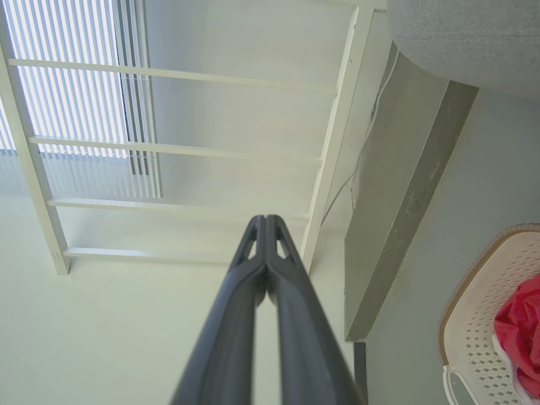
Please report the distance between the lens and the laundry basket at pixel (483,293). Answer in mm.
about 422 millimetres
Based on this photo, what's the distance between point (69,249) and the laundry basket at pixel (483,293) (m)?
about 1.136 metres
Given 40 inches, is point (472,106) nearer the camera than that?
yes
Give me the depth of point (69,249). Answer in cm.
about 91.6 centimetres
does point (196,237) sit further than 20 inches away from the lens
yes
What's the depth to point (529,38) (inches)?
about 6.7 inches
